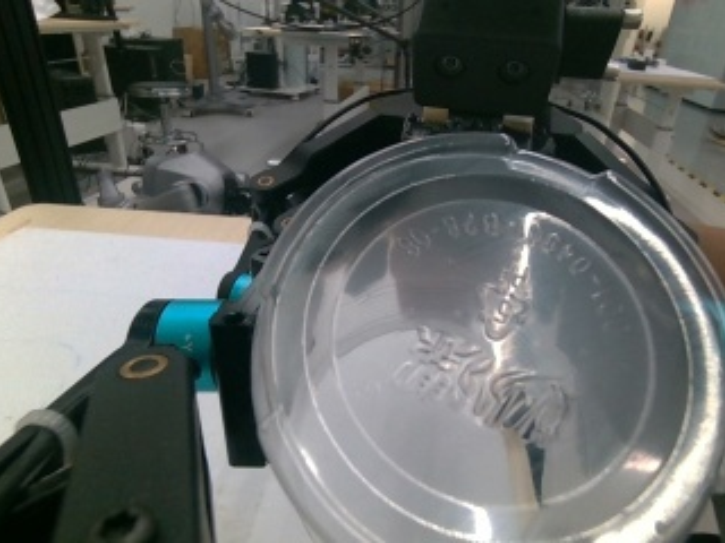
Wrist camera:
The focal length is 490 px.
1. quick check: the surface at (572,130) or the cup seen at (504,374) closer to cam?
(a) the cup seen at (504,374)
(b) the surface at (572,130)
(a)
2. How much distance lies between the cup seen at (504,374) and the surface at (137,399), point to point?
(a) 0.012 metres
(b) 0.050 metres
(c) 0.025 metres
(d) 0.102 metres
(b)
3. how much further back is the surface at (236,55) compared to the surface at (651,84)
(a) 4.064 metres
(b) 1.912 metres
(b)
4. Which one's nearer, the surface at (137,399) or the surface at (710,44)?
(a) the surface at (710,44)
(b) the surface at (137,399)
(b)
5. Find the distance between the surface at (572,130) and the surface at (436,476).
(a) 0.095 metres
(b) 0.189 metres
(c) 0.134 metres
(c)
